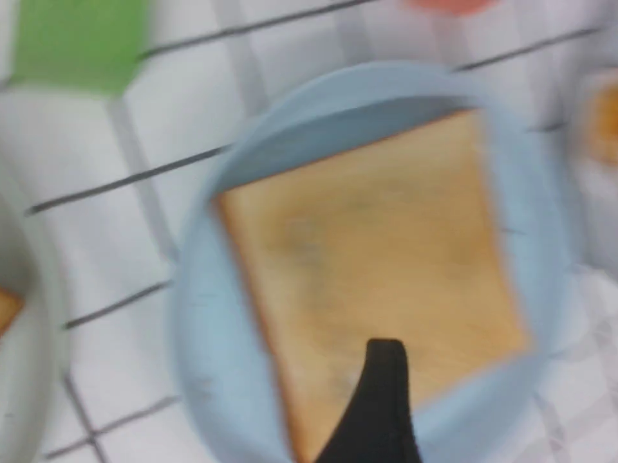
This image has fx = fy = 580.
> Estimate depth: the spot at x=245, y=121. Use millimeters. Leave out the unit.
236
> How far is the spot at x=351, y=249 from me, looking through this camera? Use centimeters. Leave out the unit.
22.8
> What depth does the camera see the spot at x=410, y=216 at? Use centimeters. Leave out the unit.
23.9
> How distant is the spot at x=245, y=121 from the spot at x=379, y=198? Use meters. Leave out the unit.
0.062
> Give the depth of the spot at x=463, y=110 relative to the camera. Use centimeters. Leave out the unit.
25.5
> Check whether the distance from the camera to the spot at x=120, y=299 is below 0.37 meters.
Yes.
